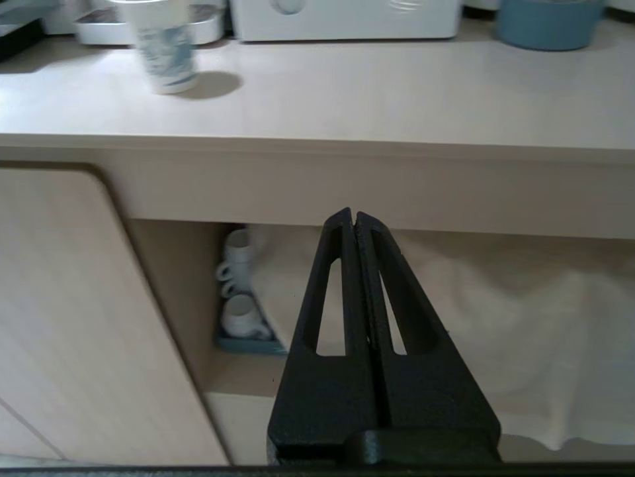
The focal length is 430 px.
- Point x=600, y=293 vs point x=162, y=399: is the first one nearer the camera?
= Yes
- Please verify whether the lens is less than 90 cm from point x=88, y=173.
= Yes
- Point x=113, y=122 closer than 80 cm to the lens?
= Yes
